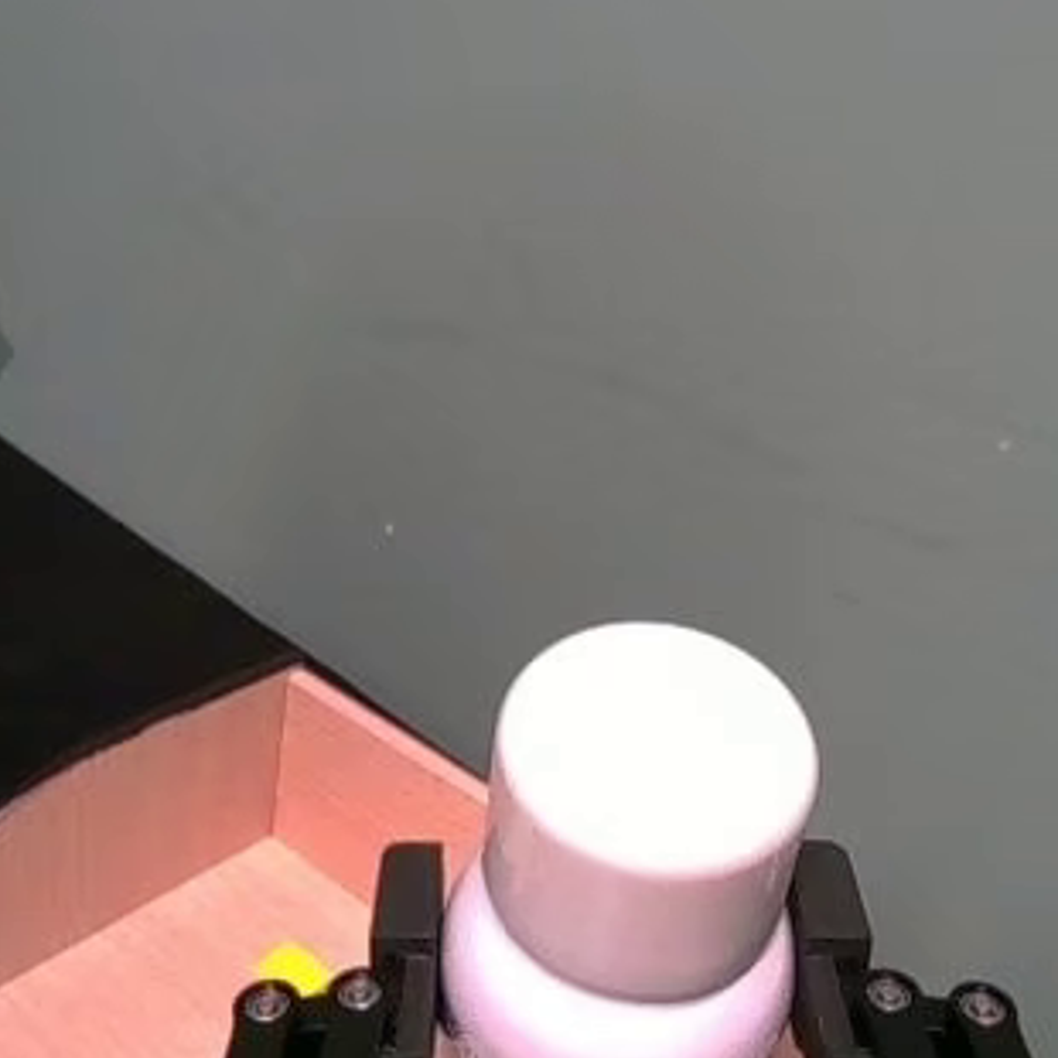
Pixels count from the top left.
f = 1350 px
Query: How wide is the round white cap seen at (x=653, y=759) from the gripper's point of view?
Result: About 3.1 centimetres.
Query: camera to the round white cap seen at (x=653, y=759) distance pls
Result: 13.6 centimetres.
